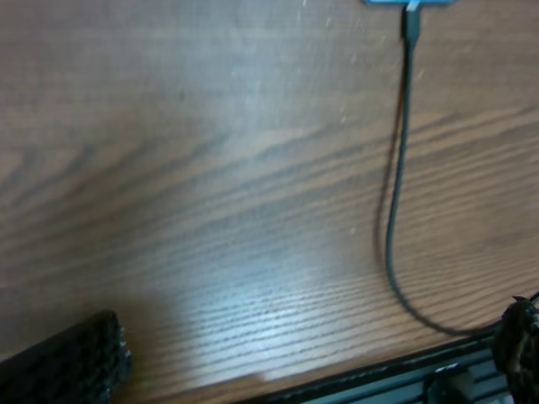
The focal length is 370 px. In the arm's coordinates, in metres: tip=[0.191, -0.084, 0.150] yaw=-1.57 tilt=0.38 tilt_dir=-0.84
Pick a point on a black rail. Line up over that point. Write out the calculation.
Black rail: pixel (468, 370)
Going straight down, the gripper lands at: (231, 205)
Error right in the image ≈ 0.199 m
Error up in the image ≈ -0.157 m
Image right, in the arm's axes = (cos(yaw), sin(yaw)) = (cos(-1.57), sin(-1.57)) = (0.001, -1.000)
Image up, in the arm's axes = (-sin(yaw), cos(yaw)) = (1.000, 0.001)
Move = error right × image right + error up × image up = 0.199 × (0.001, -1.000) + (-0.157) × (1.000, 0.001) = (-0.157, -0.199) m
New position = tip + move = (0.191, -0.084) + (-0.157, -0.199) = (0.034, -0.283) m
Distance to move = √((-0.157)² + (-0.199)²) = 0.253 m
Lined up before moving (within 0.02 m)? 0.253 ≥ 0.02, so no
